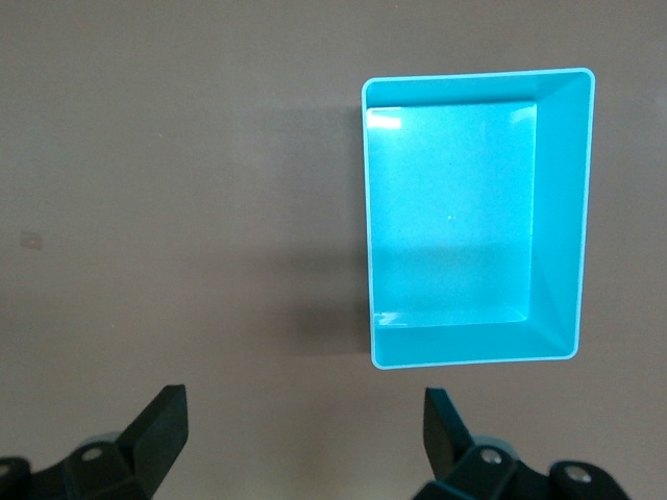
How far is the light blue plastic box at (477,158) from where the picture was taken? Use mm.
I'd estimate 526 mm.

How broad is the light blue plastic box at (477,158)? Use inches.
Looks like 9.9 in.

